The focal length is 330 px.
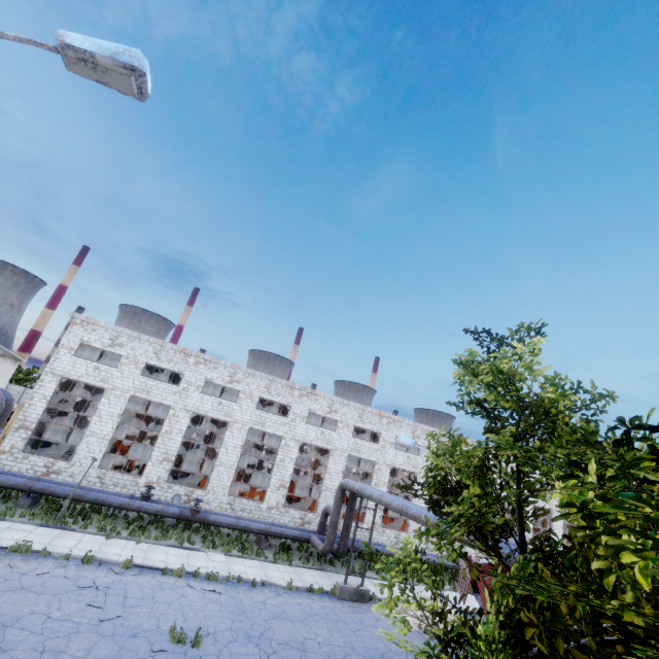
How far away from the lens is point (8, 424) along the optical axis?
81.8 ft

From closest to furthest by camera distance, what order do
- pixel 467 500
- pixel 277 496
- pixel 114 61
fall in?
pixel 114 61, pixel 467 500, pixel 277 496

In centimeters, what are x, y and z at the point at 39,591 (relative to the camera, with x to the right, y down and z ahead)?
(-974, 880, 1107)

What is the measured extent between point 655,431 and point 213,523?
2273 centimetres

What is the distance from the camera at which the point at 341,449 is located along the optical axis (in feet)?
95.1

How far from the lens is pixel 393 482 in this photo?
49531 mm

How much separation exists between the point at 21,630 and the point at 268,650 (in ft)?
23.9

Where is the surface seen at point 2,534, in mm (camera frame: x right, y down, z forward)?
(-14007, 8801, 14117)

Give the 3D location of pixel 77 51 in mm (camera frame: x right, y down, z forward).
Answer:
(-2768, -3051, 3623)

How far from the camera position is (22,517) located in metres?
16.2

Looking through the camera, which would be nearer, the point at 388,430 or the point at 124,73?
the point at 124,73

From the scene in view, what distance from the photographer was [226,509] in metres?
24.6

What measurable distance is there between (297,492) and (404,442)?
102 feet

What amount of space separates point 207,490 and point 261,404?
817 inches

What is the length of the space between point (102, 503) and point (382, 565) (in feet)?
62.6

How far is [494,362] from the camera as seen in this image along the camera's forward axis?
6.33 m

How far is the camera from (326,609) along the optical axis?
1528cm

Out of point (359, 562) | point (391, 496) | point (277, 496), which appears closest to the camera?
point (391, 496)

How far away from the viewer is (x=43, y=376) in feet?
74.0

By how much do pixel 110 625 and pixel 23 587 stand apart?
11.6ft

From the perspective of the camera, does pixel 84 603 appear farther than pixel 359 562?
No

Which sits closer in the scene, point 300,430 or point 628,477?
point 628,477

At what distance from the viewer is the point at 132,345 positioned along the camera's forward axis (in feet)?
81.9
